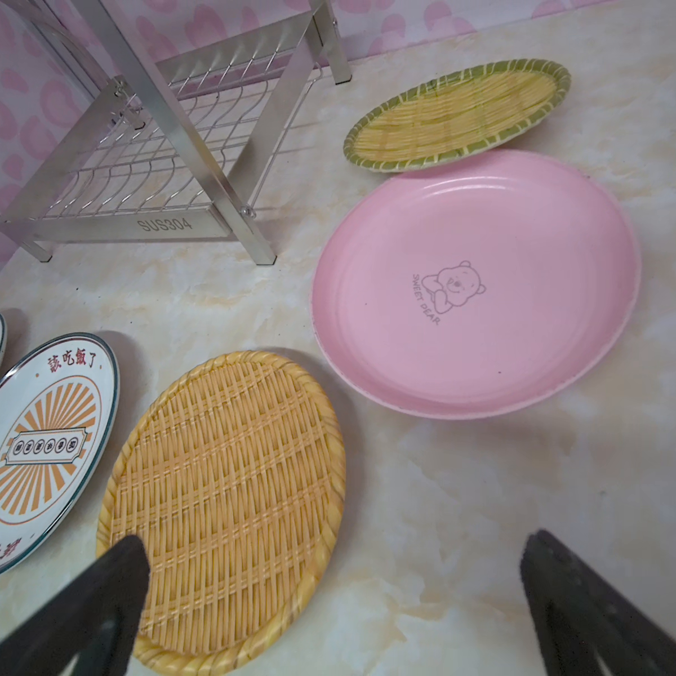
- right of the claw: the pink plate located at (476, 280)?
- yes
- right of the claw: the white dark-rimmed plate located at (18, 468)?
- no
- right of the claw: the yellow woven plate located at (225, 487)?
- no
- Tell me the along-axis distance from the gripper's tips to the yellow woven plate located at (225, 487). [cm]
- about 12.2 cm
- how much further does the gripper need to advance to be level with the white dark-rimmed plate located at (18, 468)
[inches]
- about 7.5 in
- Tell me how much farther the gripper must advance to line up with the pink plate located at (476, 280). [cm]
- about 19.1 cm
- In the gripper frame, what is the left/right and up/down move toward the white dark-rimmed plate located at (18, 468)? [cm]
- left: 28.4 cm / down: 16.0 cm
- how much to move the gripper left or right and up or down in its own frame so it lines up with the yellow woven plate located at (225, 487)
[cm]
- left: 7.3 cm / down: 10.7 cm
